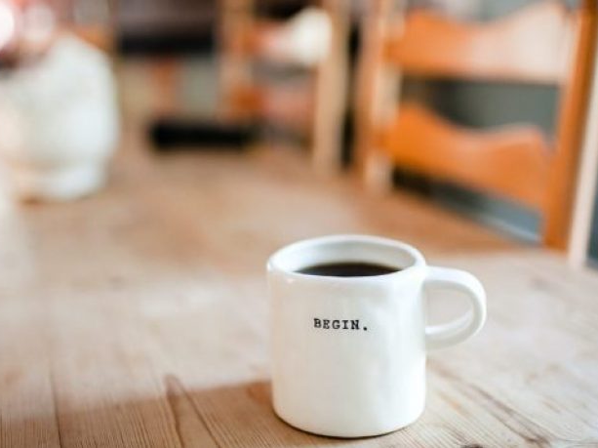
how long is the mug rim actually, not in the image
Roughly is fine. Tell me briefly.
Best guess, 89 millimetres.
Can you estimate how long the mug base is? Roughly is fine. Tell me briefly.
Roughly 76 millimetres at its longest.
I'm curious how wide the mug handle is. Roughly is fine. Answer in a sentence.
I'd put it at 37 millimetres.
In this picture, how far from the camera is the mug handle? Roughly is fine. Tell me briefly.
Approximately 618 millimetres.
